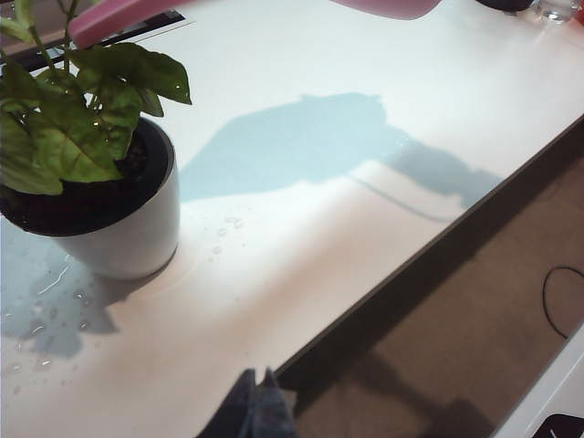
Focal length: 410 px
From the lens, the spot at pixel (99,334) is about 0.387 m away.
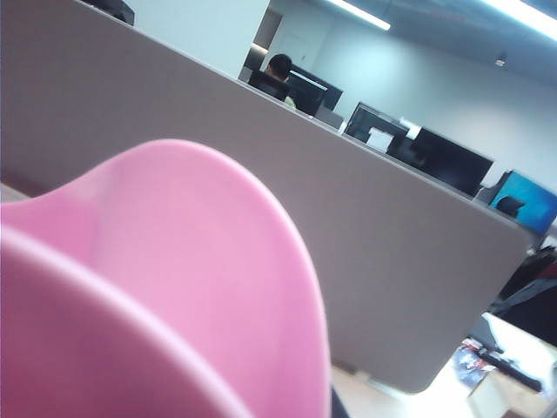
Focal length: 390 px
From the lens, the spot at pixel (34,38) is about 0.577 m away.
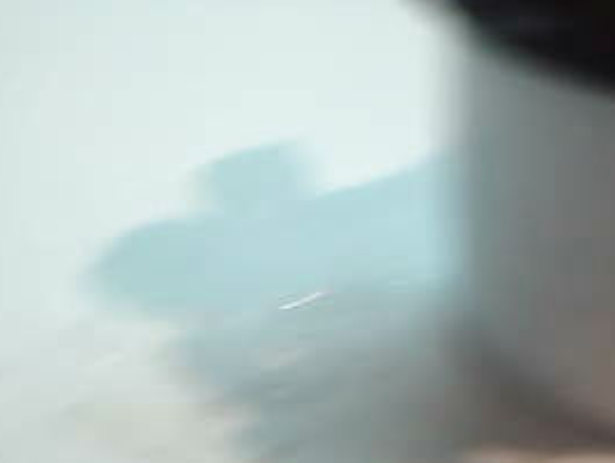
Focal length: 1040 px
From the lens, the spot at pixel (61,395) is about 0.303 m away.
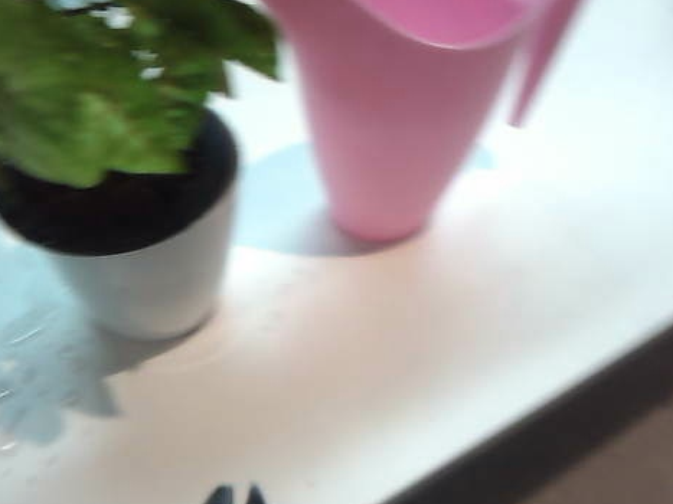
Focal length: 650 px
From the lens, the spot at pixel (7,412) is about 0.388 m away.
